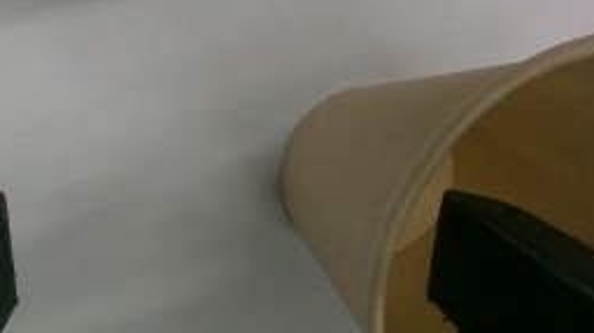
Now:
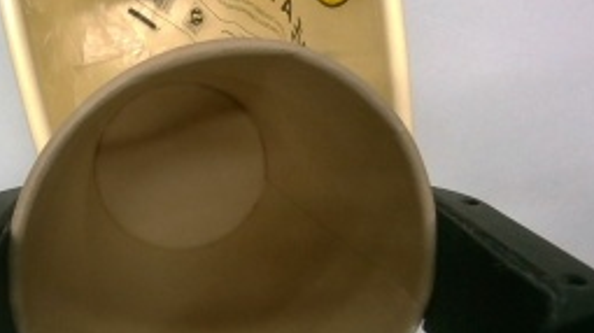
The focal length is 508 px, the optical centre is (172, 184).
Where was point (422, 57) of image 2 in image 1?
out of view
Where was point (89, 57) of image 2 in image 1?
out of view
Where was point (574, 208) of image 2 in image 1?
out of view
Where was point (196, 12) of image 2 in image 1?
out of view
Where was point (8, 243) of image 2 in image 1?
on the gripper
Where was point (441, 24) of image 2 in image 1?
out of view
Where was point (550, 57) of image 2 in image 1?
out of view
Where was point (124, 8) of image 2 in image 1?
out of view
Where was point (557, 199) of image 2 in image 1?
out of view
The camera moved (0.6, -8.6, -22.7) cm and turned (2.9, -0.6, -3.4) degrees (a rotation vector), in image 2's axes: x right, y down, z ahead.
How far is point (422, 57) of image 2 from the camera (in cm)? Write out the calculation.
Same point in image 1: out of view, so can't triangulate
Estimated depth ~ 35.6 cm
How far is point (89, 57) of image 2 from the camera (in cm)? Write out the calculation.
Same point in image 1: out of view, so can't triangulate
Estimated depth ~ 32.8 cm
